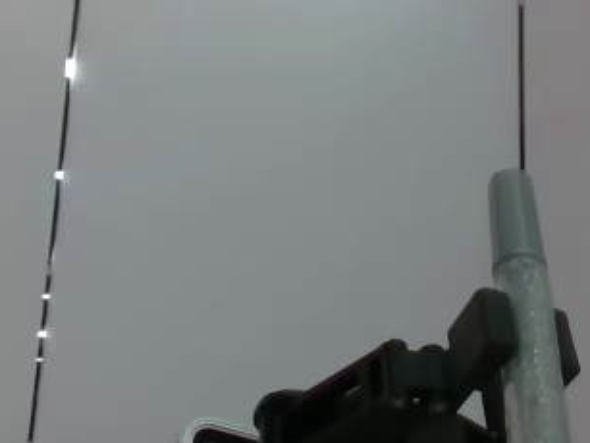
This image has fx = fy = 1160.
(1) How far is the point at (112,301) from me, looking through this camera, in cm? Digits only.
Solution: 92
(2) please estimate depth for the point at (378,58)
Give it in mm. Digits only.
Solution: 1039
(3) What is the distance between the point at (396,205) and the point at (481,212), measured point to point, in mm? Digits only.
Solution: 80
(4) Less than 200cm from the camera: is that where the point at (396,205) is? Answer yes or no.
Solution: yes
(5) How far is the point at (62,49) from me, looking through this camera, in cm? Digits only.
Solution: 96
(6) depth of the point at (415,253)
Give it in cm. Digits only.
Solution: 100
